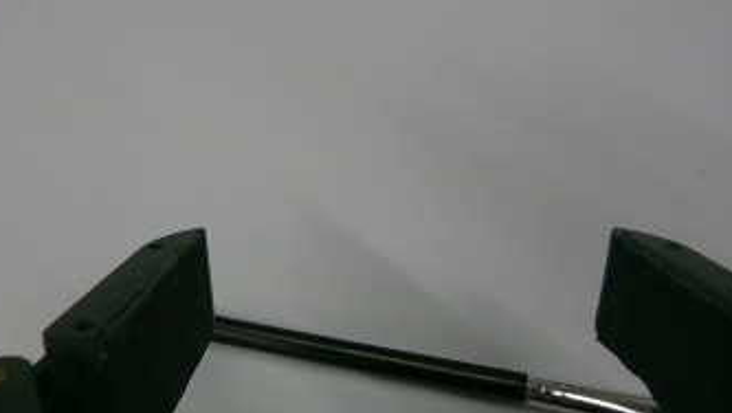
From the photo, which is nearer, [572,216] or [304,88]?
[572,216]

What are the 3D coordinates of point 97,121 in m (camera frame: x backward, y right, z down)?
(-0.174, -0.098, -0.031)

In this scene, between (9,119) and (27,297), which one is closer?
(27,297)

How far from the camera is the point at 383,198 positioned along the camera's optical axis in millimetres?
153

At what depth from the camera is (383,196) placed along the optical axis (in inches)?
6.02

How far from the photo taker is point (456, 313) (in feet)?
0.441

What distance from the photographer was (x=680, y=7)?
18.3cm

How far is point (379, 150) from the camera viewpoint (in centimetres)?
16.1

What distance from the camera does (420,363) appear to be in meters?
0.127

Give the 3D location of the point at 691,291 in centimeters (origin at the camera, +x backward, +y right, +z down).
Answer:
(-7.3, 5.0, 1.3)

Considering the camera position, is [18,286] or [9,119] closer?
[18,286]

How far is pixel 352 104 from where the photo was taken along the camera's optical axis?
171 millimetres

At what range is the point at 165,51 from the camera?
0.189 metres

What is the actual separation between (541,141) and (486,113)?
0.021 m

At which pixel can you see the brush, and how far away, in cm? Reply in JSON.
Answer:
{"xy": [370, 356], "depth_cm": 12.9}

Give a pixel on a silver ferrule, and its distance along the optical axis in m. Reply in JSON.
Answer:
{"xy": [590, 405], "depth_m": 0.120}

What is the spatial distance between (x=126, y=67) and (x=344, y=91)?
87 millimetres

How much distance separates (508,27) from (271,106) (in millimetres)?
94

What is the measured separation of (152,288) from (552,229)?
0.114 m
